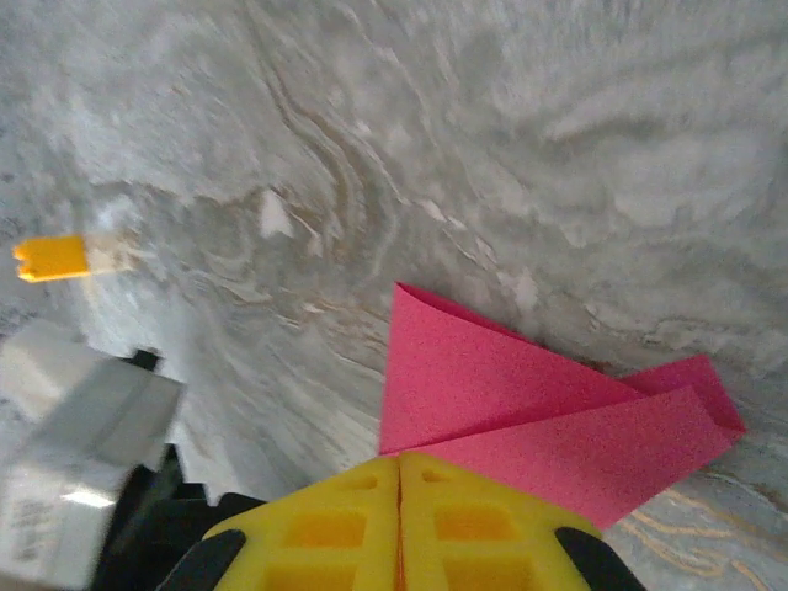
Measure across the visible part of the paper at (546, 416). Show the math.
Physical span ~ 8.2 cm
Edge pixels: (386, 378), (714, 457)
Span in pixels = sqrt((714 - 386)**2 + (457 - 378)**2) = 337 px
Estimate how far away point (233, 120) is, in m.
0.185
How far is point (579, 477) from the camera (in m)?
0.099
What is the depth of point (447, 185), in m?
0.117
